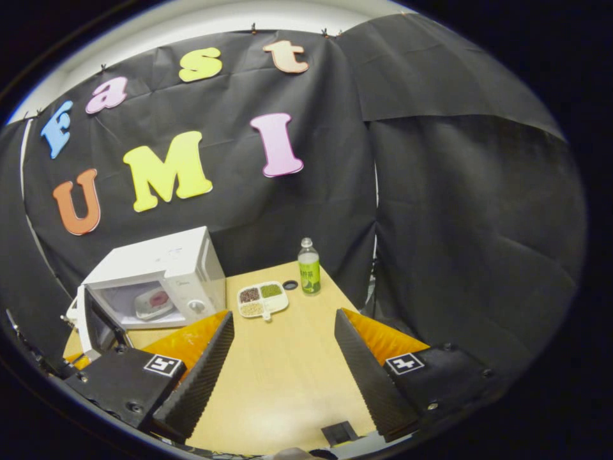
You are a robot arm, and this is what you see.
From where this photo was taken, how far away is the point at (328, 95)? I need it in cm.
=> 73.2cm
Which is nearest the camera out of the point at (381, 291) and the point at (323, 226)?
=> the point at (323, 226)
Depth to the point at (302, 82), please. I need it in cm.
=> 66.3cm
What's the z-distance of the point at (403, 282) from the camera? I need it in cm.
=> 98.3cm
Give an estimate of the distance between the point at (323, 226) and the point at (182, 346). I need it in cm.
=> 90.2cm
